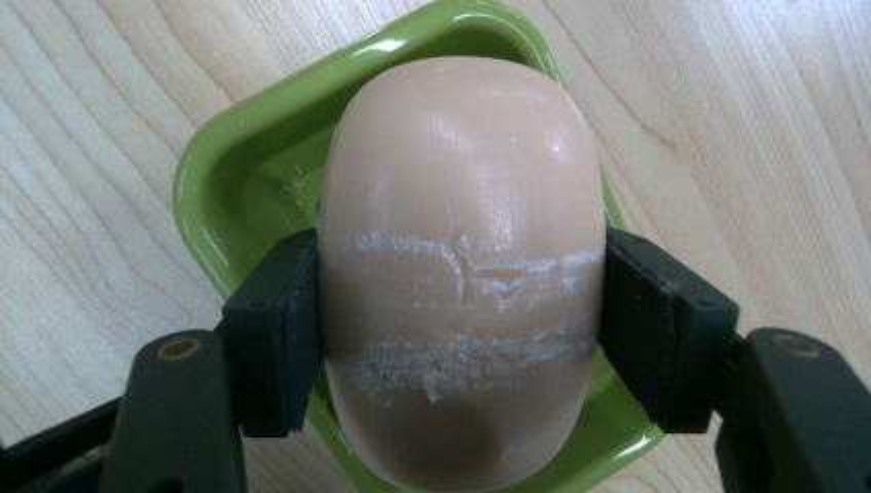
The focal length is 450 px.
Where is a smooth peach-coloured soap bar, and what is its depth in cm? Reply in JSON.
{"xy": [461, 233], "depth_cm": 7.1}
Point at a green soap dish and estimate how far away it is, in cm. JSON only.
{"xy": [249, 175], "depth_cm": 11.6}
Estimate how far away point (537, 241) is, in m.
0.073
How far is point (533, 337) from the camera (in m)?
0.076
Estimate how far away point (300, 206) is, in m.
0.129
